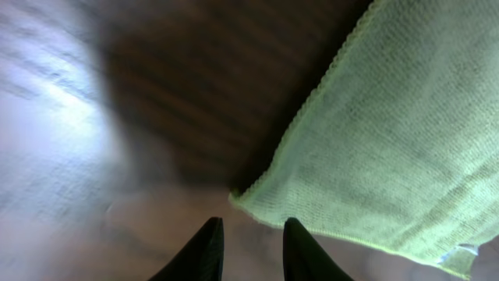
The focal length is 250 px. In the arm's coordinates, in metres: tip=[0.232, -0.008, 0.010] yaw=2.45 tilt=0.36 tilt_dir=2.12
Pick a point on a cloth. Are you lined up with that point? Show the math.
Cloth: pixel (382, 174)
Going straight down, the gripper lands at: (230, 186)
Gap right in the image ≈ 0.089 m
Gap up in the image ≈ -0.016 m, ignoring height (the point only appears above the landing spot because of the viewpoint)
Image right, in the arm's axes = (cos(yaw), sin(yaw)) = (cos(2.45), sin(2.45)) = (-0.770, 0.638)
Image up, in the arm's axes = (-sin(yaw), cos(yaw)) = (-0.638, -0.770)
Move = gap right × image right + gap up × image up = 0.089 × (-0.770, 0.638) + (-0.016) × (-0.638, -0.770) = (-0.058, 0.069) m
Goal = tip + move = (0.232, -0.008) + (-0.058, 0.069) = (0.174, 0.061) m
Length of the move = √((-0.058)² + 0.069²) = 0.090 m
Lined up (within 0.02 m)? 0.090 ≥ 0.02, so no
